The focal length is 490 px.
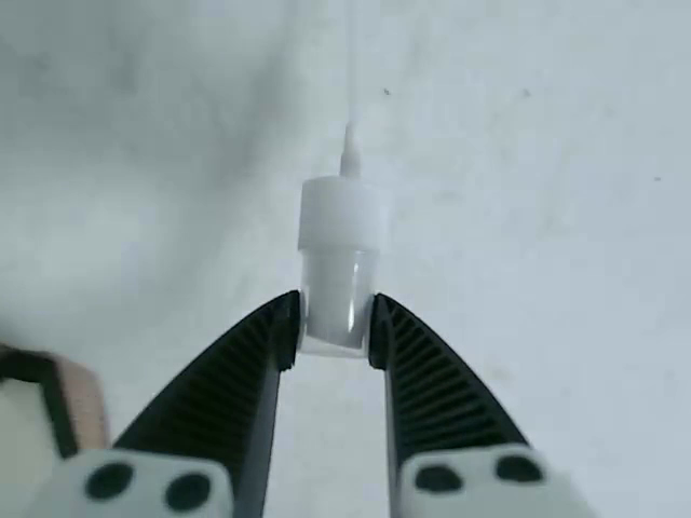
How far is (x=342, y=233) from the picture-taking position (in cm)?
13.5

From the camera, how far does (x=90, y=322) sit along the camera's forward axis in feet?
0.55

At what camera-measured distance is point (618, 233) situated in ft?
0.78

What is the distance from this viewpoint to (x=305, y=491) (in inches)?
8.58

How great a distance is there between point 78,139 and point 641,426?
0.32m

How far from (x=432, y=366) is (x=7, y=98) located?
0.468ft

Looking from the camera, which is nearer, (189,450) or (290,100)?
(189,450)

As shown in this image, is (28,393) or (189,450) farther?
(28,393)

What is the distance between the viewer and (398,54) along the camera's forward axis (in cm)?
17.3

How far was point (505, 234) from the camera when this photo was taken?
216 millimetres

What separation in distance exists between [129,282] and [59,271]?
0.02 m

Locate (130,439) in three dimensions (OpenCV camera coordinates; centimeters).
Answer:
(-3.9, 3.1, 8.5)

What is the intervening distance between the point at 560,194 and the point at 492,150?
1.67 inches

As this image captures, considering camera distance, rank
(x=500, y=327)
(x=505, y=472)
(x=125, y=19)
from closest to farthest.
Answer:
1. (x=505, y=472)
2. (x=125, y=19)
3. (x=500, y=327)

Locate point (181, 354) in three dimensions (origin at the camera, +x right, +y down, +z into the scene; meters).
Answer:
(-0.065, 0.036, 0.183)

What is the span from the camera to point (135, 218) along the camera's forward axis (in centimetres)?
16.5

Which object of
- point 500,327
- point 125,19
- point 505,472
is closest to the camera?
point 505,472

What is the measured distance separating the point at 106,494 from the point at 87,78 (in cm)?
12.5

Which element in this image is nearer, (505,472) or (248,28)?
(505,472)

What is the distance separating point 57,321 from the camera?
0.540 feet

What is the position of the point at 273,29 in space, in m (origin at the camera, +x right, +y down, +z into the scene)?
(-0.027, -0.074, 0.158)

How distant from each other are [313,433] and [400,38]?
6.36 inches

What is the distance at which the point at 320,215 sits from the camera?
13.7 cm
